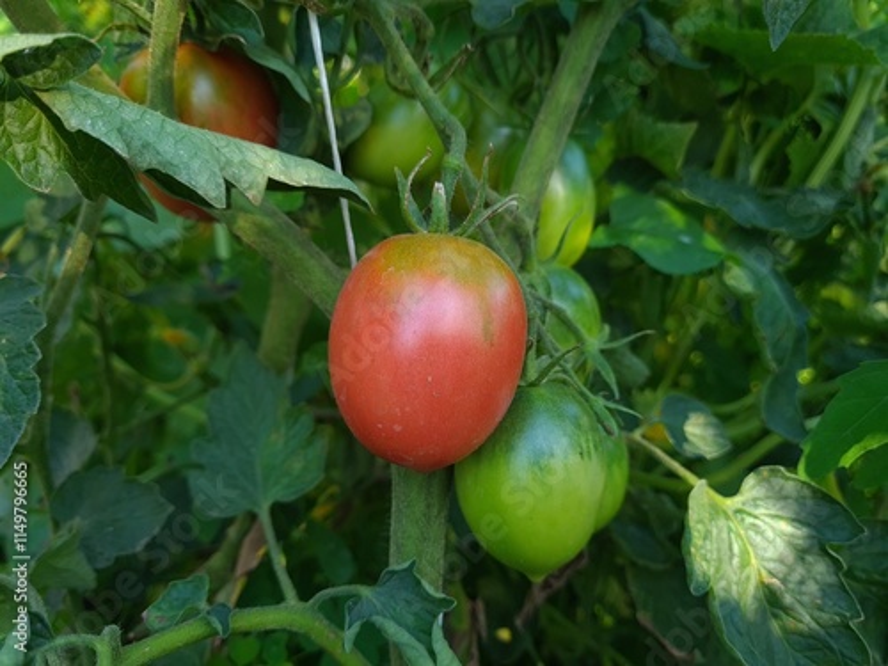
Input: Which of the hairy stem located at [50, 329] or the green tomato located at [537, 480] is the shorter distance from the camera?
(1) the hairy stem
(2) the green tomato
Output: 2
Input: Quick check: how far is the green tomato located at [537, 480] from the hairy stem located at [50, 329]?
(1) 40.5 cm
(2) 19.0 cm
Output: 2
Input: Camera-wise, the green leaf located at [189, 148] or the thin white string located at [331, 128], which is closer?
(1) the green leaf
(2) the thin white string
Output: 1
Input: Quick check: how far is the green leaf located at [189, 148] from the thin white string located at [331, 128]?
(1) 50.2 cm
(2) 9.1 cm
(3) 16.1 cm
(4) 28.4 cm
Output: 2
Input: What depth does the camera see the dark red tomato located at [427, 348] at?
(1) 88.2 cm
(2) 24.7 cm
(3) 46.7 cm
Output: 3
Input: How far do you reckon the spot at [684, 180] is from the dark red tomato located at [427, 348]?
(1) 21.8 cm
(2) 47.9 cm
(3) 4.5 cm
(4) 9.9 cm
Output: 1
Input: Report the depth value at the spot at [881, 194].
(1) 145.6 cm
(2) 69.8 cm
Output: 2
Input: How far off is the spot at [835, 162] from whoever took this picture?
(1) 68.1 cm
(2) 154.1 cm
(3) 102.4 cm
(4) 45.3 cm
Output: 1
